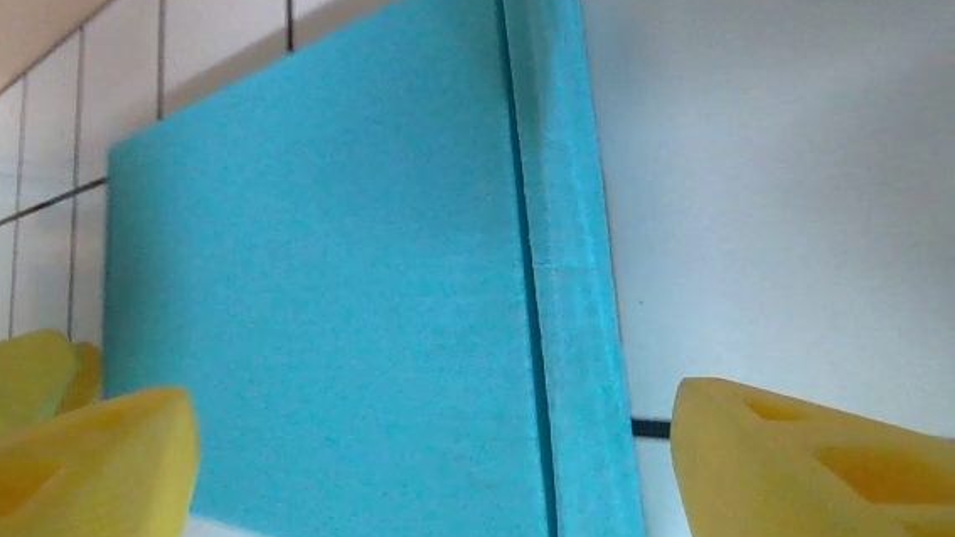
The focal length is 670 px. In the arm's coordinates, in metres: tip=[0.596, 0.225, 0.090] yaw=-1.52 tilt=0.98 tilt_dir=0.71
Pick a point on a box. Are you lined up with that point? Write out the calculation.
Box: pixel (332, 302)
Going straight down, the gripper lands at: (585, 398)
Gap right in the picture: about -0.064 m
Gap up in the picture: about 0.021 m
Picture right, in the arm's axes = (cos(yaw), sin(yaw)) = (cos(-1.52), sin(-1.52)) = (0.051, -0.999)
Picture up, in the arm's axes = (-sin(yaw), cos(yaw)) = (0.999, 0.051)
Move = gap right * picture right + gap up * picture up = -0.064 * (0.051, -0.999) + 0.021 * (0.999, 0.051) = (0.018, 0.065) m
Target = tip + move = (0.596, 0.225) + (0.018, 0.065) = (0.614, 0.290) m
Distance to move = sqrt(0.018^2 + 0.065^2) = 0.067 m
Lined up (within 0.02 m)? 0.067 >= 0.02, so no
